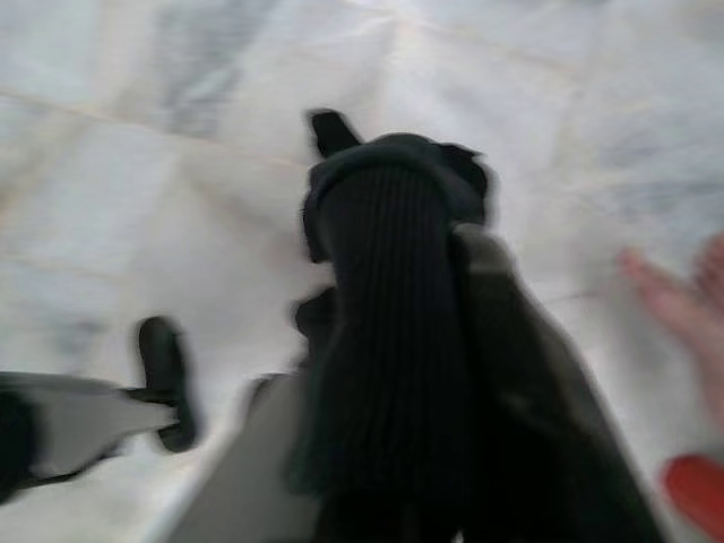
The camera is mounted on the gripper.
Q1. From where this photo was taken, how far away is the surface at (272, 496)?
A1. about 73mm

Q2. Which of the two, the surface at (395, 68) or the surface at (53, 477), is further from the camera?
A2. the surface at (395, 68)

Q3. How far off is the surface at (180, 154) from whoever took this picture?
A3. about 664mm

Q4. Using depth, how far is the surface at (556, 160) from the surface at (53, 477)?
A4. about 667mm

Q5. depth from camera for the surface at (556, 160)
A5. about 647mm

Q6. How far does the surface at (580, 217) lie from the point of view of this shot?
A6. about 646mm

